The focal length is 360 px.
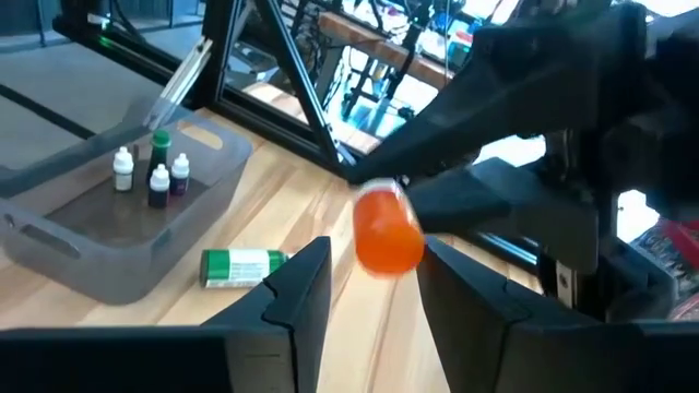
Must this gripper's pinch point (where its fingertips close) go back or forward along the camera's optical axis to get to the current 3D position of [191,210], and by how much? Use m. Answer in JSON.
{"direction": "forward", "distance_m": 0.189}

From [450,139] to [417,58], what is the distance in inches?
54.99

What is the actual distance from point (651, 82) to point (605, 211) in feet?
0.148

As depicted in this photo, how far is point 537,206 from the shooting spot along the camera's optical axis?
12.0 cm

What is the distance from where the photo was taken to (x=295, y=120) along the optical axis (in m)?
0.610

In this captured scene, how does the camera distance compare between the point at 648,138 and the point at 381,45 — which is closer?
the point at 648,138

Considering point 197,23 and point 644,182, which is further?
point 197,23

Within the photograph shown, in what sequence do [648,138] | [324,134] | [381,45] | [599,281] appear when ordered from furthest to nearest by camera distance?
1. [381,45]
2. [324,134]
3. [599,281]
4. [648,138]

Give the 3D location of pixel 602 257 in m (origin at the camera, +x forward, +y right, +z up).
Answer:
(0.142, 0.103, -0.026)

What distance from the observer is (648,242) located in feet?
1.305

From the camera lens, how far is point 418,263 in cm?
9.7

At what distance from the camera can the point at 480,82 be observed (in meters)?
0.123

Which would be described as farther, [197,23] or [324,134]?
[197,23]

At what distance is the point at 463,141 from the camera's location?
11.3 centimetres

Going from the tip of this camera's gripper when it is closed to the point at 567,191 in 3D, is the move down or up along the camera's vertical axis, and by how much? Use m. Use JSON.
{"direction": "up", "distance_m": 0.019}

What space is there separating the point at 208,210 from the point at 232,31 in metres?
0.303

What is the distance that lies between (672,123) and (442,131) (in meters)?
0.066

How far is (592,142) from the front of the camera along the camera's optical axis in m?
0.125

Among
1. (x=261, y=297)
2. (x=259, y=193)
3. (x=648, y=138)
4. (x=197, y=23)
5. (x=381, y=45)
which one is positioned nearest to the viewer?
(x=261, y=297)

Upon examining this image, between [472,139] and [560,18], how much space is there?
42 mm

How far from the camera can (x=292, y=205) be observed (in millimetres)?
466

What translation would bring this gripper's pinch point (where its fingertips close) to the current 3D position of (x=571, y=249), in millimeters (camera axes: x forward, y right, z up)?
(12, 67, -1)

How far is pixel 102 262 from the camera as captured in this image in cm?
24.7

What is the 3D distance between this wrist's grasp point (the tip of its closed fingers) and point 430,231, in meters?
0.026

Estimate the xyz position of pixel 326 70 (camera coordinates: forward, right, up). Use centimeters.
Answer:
(159.9, -9.5, 55.2)

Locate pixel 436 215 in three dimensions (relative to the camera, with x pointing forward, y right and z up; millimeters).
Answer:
(124, 31, -8)

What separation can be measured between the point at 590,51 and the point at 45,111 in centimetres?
222.2
